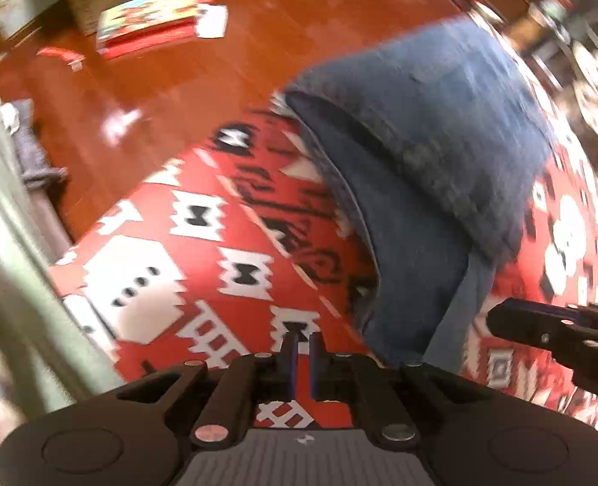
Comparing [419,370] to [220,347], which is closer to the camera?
[419,370]

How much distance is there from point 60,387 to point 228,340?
17.4 centimetres

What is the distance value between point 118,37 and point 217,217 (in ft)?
3.029

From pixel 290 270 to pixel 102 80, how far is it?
92.7 centimetres

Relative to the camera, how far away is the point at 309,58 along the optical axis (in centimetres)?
85.2

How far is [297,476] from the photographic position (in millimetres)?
45

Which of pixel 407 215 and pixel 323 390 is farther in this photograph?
pixel 407 215

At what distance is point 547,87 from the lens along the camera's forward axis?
1.130 meters

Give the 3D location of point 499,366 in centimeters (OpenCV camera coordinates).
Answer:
(17.0, 10.1, 21.5)

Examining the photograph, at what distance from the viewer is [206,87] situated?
0.771 metres

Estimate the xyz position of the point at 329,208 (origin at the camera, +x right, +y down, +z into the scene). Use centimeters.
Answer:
(2.0, -2.3, 20.6)

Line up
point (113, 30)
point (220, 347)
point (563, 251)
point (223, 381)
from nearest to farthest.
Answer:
point (223, 381) → point (220, 347) → point (563, 251) → point (113, 30)

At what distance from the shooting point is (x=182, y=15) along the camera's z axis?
0.727m

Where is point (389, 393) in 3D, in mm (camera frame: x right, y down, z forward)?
(23, 38, 72)

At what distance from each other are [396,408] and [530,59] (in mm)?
1851

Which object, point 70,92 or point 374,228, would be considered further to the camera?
point 70,92

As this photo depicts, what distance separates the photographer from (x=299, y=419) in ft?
0.583

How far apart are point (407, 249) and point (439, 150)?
0.228 ft

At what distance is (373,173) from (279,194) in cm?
6.1

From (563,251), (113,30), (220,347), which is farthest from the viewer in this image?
(113,30)

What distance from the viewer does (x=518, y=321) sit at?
0.519ft

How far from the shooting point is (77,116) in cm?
68.5

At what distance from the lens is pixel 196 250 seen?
18.2cm
